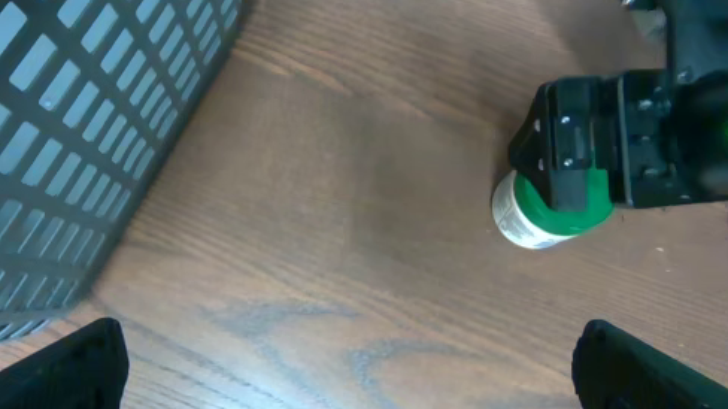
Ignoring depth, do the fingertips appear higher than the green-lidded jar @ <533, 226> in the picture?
no
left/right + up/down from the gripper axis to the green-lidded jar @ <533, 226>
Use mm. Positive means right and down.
137, 117
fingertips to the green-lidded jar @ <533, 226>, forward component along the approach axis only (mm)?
233
